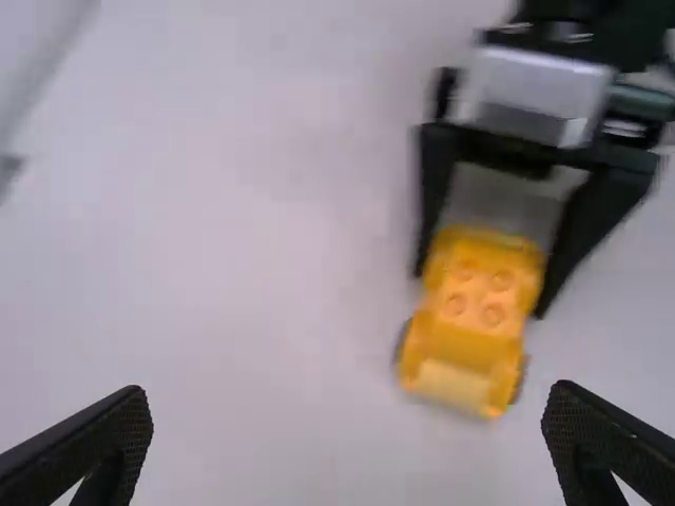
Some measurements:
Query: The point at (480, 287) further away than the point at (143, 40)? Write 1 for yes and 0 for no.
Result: 0
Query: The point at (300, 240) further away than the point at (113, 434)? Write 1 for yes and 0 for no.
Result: 1
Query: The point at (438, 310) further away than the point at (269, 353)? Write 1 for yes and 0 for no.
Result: 0
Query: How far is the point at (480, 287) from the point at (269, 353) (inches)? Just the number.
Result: 4.9
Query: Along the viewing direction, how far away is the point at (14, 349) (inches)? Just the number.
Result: 10.7
